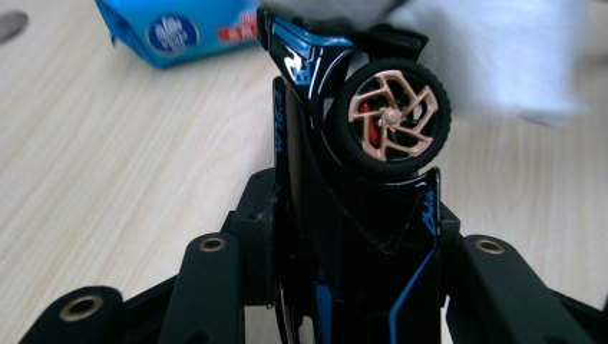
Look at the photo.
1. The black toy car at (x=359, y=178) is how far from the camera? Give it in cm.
approx. 6.9 centimeters
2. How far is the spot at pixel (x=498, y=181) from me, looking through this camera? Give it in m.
approx. 0.181 meters
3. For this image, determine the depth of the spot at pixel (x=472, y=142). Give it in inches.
approx. 7.6 inches
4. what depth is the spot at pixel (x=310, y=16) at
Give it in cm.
approx. 7.4 centimeters
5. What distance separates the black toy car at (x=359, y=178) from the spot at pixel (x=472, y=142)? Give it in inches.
approx. 6.2 inches
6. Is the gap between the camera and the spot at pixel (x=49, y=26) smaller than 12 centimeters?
no
